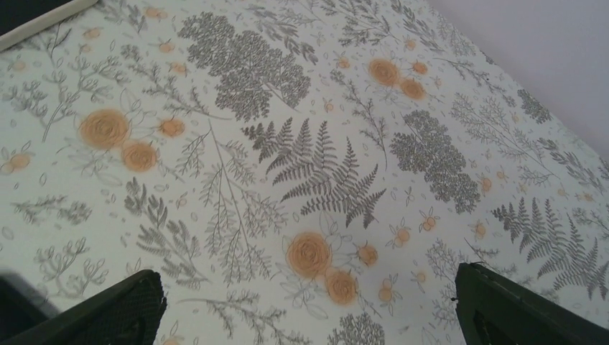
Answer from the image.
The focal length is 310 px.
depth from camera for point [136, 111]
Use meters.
approximately 0.29 m
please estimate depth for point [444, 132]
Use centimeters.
approximately 37 cm
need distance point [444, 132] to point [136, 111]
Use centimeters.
approximately 33 cm
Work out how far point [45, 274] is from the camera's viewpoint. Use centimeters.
approximately 23 cm
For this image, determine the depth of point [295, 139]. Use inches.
approximately 12 in
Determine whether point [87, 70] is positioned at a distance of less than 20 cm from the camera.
no
